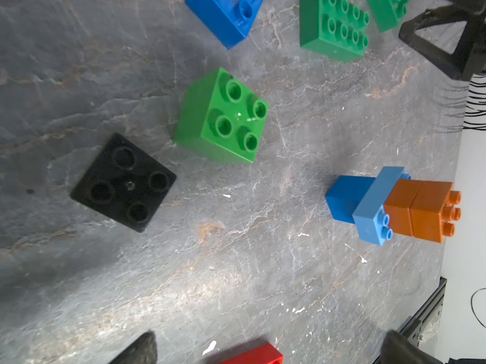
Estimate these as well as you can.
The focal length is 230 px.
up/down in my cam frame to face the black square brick up
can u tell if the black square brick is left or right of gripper left
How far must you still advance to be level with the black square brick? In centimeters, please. 3.5
